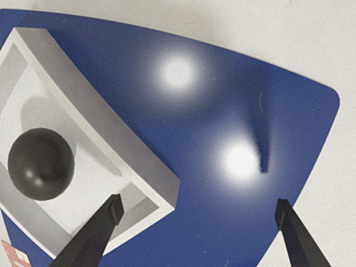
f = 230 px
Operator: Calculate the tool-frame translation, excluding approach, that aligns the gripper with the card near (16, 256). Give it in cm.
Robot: Left by 29.0 centimetres, then down by 15.6 centimetres
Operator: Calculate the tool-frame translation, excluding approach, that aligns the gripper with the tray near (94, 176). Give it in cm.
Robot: Left by 9.1 centimetres, then up by 0.5 centimetres
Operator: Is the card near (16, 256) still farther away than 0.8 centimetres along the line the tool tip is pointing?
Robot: Yes
